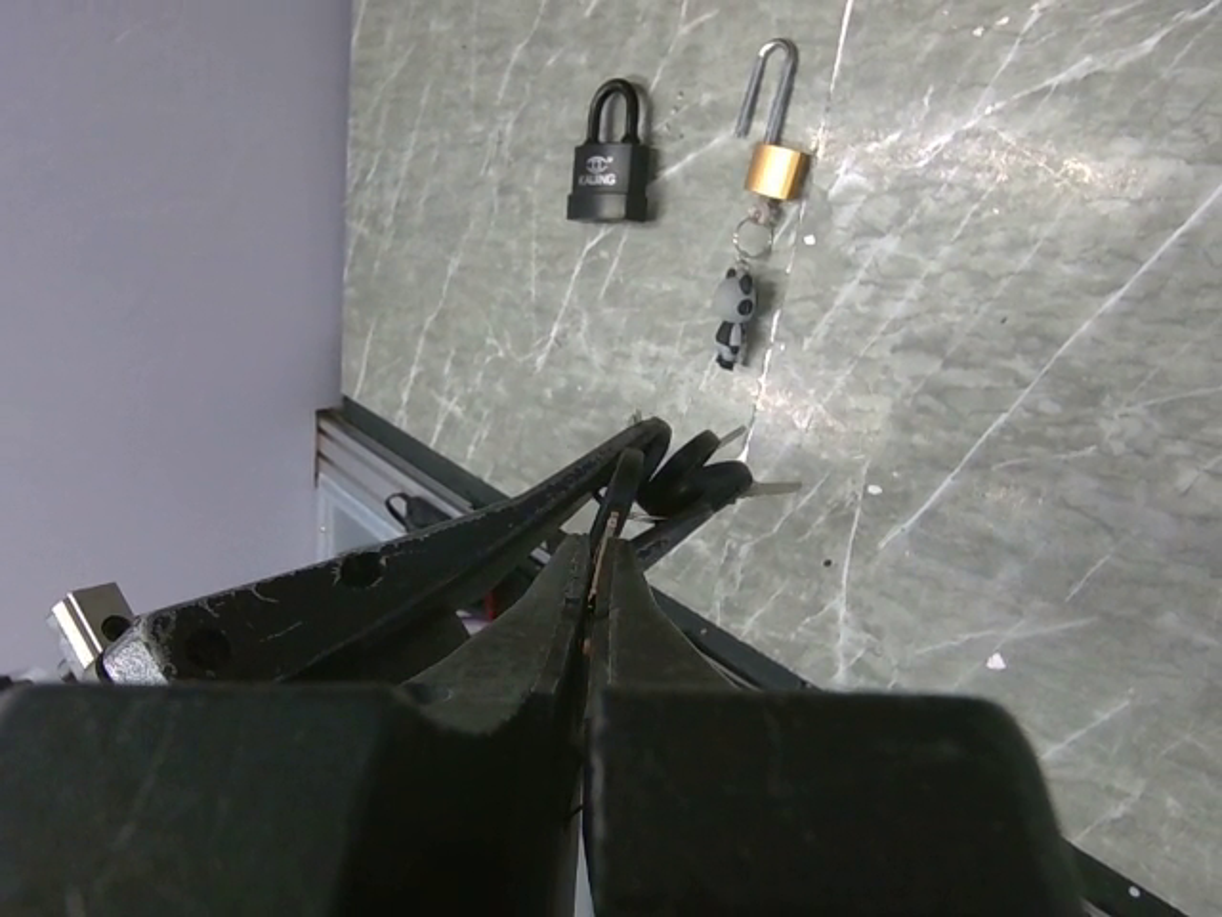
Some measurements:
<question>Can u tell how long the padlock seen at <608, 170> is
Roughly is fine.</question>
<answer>It's 9 cm long.</answer>
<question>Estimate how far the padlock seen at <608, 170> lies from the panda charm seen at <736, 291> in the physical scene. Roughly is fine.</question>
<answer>Approximately 12 cm.</answer>
